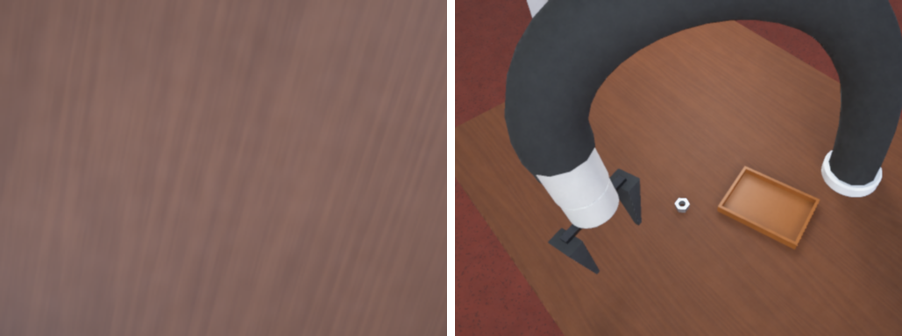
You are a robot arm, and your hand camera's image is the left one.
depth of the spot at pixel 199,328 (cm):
18
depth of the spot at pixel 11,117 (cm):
15
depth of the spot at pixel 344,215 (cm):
17
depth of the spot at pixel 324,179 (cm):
17
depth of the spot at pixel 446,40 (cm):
15
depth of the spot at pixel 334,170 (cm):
16
